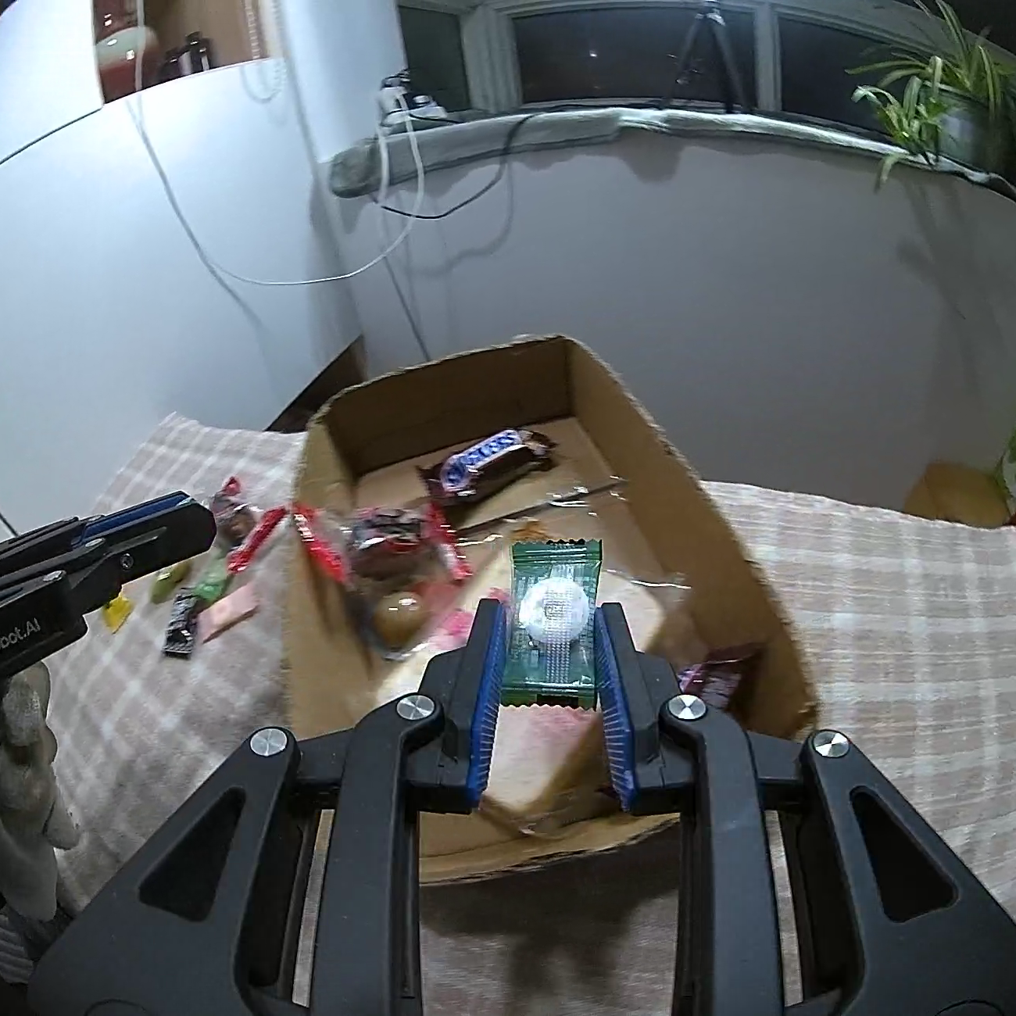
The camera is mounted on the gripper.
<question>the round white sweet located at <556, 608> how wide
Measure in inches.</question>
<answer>0.7 inches</answer>
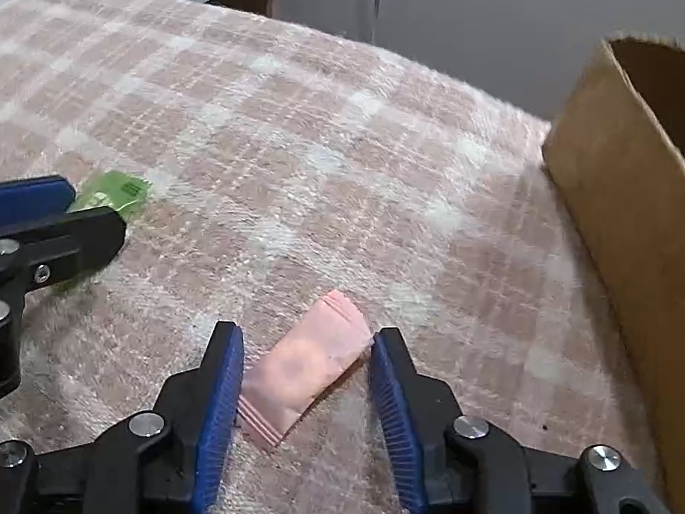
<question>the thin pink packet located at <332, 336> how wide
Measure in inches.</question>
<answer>0.7 inches</answer>
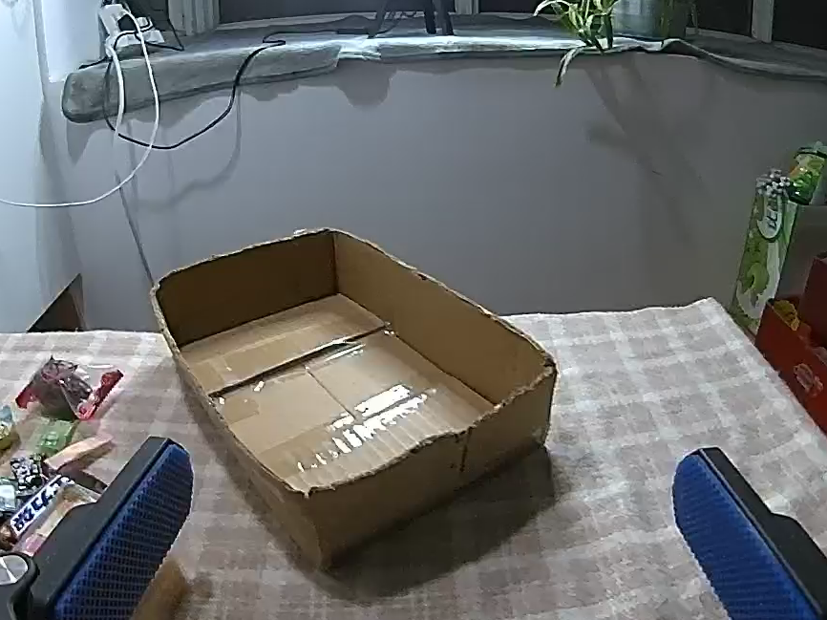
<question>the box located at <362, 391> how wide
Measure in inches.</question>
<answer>7.1 inches</answer>
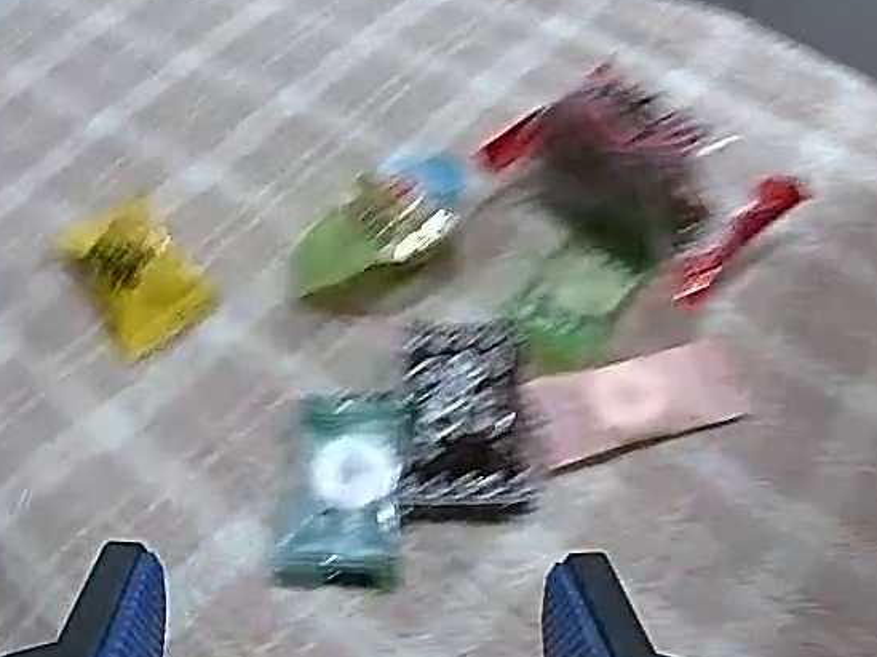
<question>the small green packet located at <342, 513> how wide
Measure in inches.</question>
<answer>0.9 inches</answer>
